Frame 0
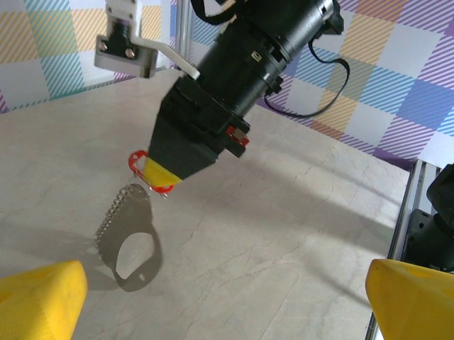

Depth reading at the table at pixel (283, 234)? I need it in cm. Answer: 41.2 cm.
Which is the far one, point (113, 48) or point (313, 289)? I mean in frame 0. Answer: Point (313, 289).
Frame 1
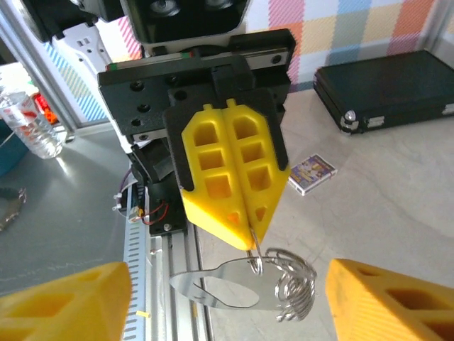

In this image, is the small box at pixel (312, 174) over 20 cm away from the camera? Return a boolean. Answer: True
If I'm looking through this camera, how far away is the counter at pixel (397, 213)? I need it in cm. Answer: 48.9 cm.
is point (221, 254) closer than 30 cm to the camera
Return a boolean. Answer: False
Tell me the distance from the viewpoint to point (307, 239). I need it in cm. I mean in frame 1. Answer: 47.7 cm.
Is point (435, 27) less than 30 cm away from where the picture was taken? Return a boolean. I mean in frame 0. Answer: False
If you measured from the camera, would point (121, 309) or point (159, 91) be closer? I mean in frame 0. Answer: Point (121, 309).
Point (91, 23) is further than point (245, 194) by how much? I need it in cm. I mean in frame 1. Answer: 28.9 cm.
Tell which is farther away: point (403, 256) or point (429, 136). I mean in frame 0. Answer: Point (429, 136).
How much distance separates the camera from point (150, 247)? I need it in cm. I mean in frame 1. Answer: 50.1 cm.
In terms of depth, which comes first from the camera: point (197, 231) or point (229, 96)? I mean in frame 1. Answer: Point (229, 96).
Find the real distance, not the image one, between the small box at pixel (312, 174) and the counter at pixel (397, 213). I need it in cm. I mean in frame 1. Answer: 16.0 cm.
